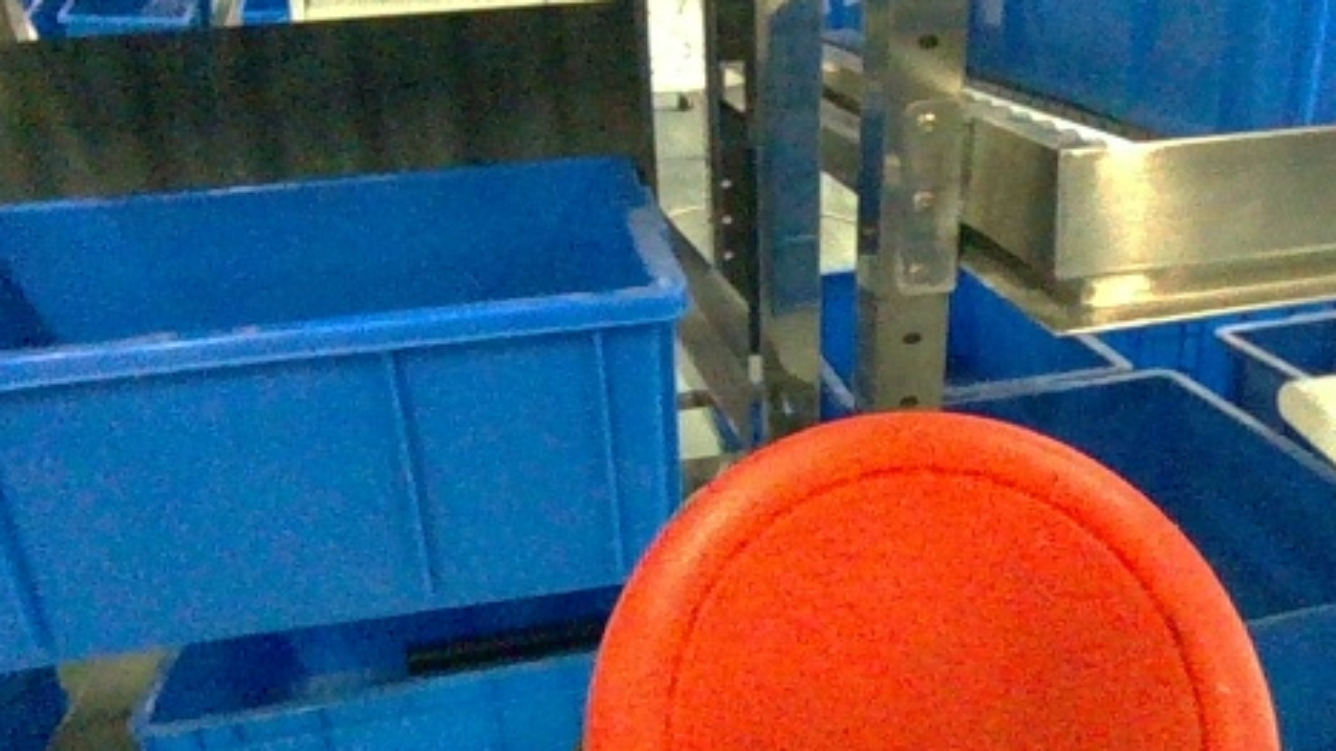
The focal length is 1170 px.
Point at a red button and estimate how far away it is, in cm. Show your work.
Position in the image: (938, 738)
Endpoints: (589, 709), (1274, 709)
Size in pixels = 1274 - 589 = 685 px
True size: about 4.0 cm
Depth = focal length * true size / size in pixels = 1170 * 4.0 / 685 = 6.8 cm
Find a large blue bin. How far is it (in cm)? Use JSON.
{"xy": [268, 411], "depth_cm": 52.5}
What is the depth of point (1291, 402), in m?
0.706
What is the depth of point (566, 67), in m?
0.842
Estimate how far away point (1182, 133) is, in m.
0.660
